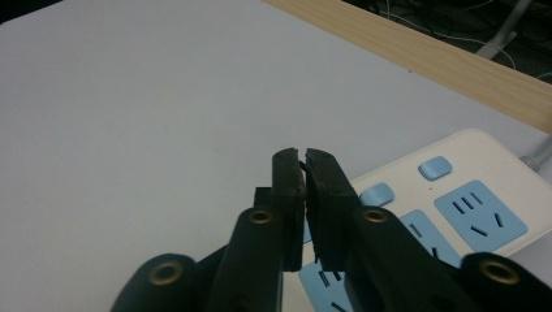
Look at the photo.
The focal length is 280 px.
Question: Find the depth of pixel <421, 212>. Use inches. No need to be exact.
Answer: Maybe 6 inches.

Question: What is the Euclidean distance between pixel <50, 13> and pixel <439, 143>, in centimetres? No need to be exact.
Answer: Best guess: 46 centimetres.

